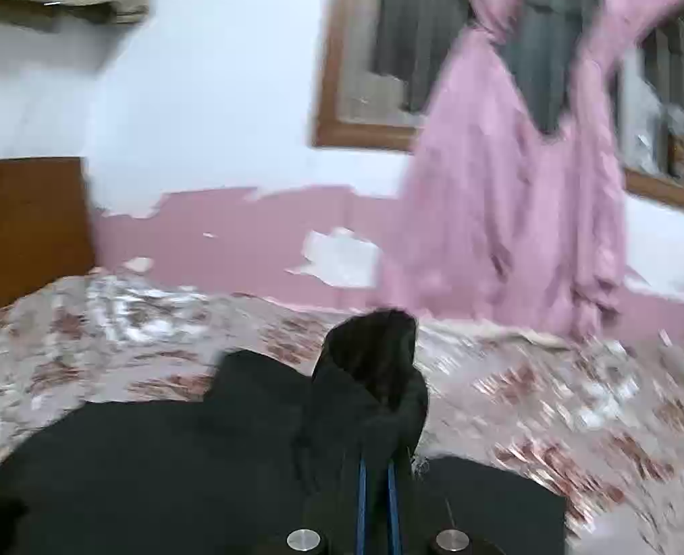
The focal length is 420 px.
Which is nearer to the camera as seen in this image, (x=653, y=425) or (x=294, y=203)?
(x=653, y=425)

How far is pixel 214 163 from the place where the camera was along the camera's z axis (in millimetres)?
1206

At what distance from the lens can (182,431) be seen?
0.395m

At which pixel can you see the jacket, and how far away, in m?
[163,470], 0.326 m

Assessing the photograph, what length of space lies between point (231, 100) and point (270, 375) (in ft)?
3.282

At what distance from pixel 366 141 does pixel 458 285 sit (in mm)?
457

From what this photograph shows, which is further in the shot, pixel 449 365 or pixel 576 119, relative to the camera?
pixel 576 119

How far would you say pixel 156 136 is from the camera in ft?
4.044

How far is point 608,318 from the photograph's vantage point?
0.960 m

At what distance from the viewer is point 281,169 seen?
1.162 m

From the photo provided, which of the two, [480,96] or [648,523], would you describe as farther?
[480,96]

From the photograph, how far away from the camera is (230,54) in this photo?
44.61 inches

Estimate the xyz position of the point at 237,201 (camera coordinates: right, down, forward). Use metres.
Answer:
(-0.312, -0.233, 1.210)

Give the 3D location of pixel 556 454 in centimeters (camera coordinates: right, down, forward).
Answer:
(24.2, 19.2, 38.9)

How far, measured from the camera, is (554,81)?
962 mm

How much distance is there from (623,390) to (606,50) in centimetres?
91.9

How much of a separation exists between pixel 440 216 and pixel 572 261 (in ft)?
1.160

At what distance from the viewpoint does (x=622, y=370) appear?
782 mm
